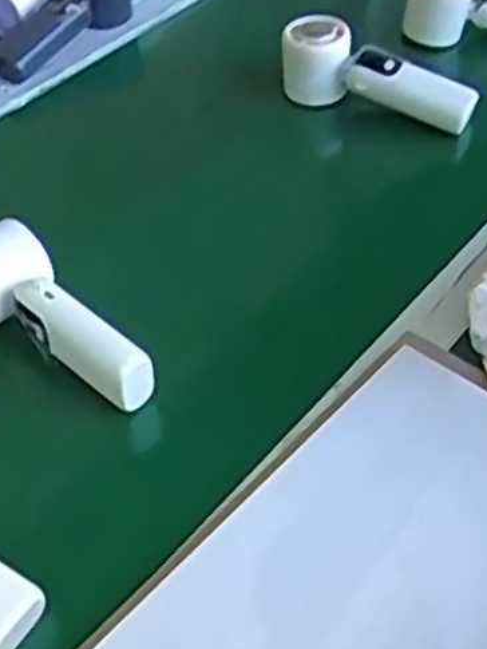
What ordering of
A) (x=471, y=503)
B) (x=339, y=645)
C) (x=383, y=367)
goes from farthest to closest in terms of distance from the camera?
1. (x=383, y=367)
2. (x=471, y=503)
3. (x=339, y=645)

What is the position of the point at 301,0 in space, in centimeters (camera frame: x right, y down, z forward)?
(6.9, -38.1, 107.1)

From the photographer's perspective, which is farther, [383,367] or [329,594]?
[383,367]

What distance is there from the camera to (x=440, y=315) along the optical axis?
569mm

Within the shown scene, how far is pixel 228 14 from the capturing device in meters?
0.98

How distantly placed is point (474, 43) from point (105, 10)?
397 mm

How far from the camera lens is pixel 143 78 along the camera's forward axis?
920 mm

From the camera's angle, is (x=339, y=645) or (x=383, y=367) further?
(x=383, y=367)

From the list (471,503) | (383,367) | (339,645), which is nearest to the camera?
(339,645)

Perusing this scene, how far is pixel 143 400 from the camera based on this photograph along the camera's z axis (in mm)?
530

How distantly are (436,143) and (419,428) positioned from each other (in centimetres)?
33.1

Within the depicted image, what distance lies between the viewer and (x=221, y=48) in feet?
3.20

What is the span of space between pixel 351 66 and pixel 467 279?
236mm

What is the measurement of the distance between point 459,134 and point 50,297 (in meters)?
0.37

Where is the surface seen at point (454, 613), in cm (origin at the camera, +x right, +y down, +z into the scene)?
(10.4, 14.3, 42.9)

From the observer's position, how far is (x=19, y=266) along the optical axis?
1.886 feet

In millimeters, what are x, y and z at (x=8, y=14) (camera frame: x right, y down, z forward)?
(-213, -281, 830)

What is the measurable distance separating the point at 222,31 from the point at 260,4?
0.07m

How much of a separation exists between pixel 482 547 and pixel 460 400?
9.7cm

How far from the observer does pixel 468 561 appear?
0.44 m

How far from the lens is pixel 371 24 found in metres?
1.20

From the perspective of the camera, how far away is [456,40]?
32.01 inches
